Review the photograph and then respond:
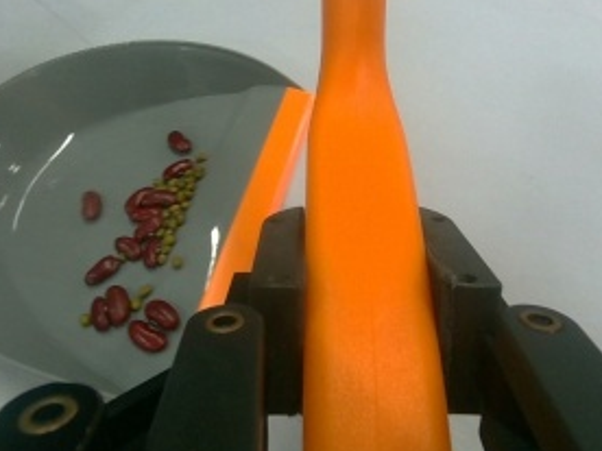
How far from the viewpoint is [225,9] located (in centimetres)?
32.4

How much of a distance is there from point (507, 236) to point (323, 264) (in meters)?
0.14

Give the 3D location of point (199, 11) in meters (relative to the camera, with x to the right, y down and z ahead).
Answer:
(-0.070, -0.148, 0.327)

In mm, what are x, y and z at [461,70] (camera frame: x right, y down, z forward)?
(89, -86, 259)

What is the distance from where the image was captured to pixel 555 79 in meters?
0.25

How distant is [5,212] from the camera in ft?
0.78

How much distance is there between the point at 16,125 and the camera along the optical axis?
0.809ft

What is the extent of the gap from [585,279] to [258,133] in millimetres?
165

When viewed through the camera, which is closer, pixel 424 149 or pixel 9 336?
pixel 9 336

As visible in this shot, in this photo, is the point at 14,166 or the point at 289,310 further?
the point at 14,166

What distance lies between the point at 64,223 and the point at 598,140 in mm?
259

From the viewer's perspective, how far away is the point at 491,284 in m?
0.07

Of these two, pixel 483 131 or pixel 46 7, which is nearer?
pixel 483 131

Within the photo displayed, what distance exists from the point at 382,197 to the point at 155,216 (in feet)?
0.51

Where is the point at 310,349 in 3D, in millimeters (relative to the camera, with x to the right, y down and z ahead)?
(2, 20, 78)

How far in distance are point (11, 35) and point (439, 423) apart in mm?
388

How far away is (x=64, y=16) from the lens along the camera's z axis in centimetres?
34.6

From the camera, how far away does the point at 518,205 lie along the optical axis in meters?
0.20

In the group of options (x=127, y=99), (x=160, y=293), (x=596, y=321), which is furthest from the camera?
(x=127, y=99)

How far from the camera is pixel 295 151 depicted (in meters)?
0.23

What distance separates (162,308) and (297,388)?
0.426ft

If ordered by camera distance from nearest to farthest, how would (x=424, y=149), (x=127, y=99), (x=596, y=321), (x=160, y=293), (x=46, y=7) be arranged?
1. (x=596, y=321)
2. (x=160, y=293)
3. (x=424, y=149)
4. (x=127, y=99)
5. (x=46, y=7)

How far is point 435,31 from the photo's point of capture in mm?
282
